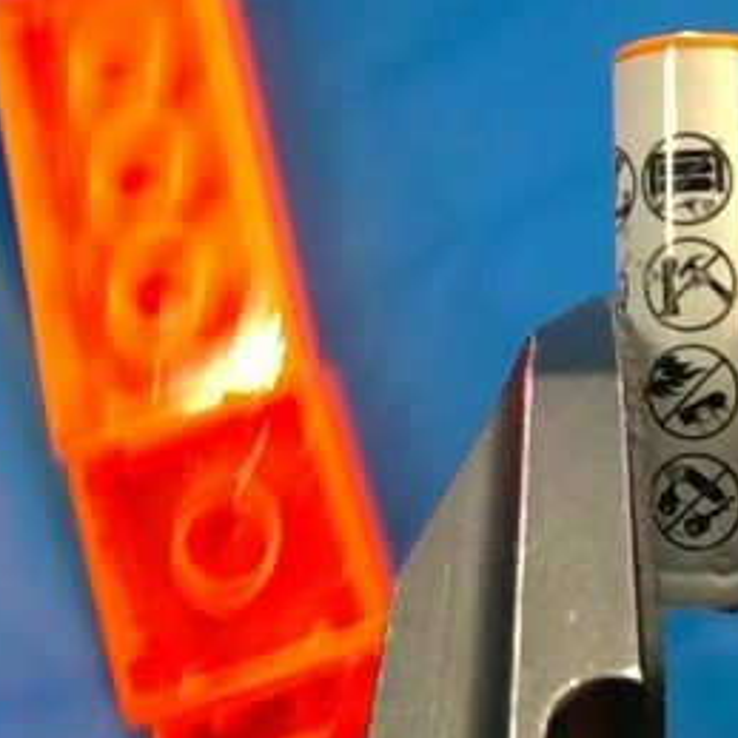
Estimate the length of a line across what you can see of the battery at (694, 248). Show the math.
Actual span: about 4.9 cm
Opposite edges: (689, 32), (704, 605)
Span in the image = sqrt((704 - 689)^2 + (605 - 32)^2) = 573 px
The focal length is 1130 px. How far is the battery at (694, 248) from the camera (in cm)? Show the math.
Distance = focal length * actual span / span in the image = 1130 * 4.9 / 573 = 9.7 cm
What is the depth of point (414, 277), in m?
0.140
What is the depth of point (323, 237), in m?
0.141
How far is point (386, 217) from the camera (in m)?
0.142
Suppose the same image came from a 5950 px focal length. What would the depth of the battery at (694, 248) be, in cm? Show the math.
Distance = focal length * actual span / span in the image = 5950 * 4.9 / 573 = 50.9 cm
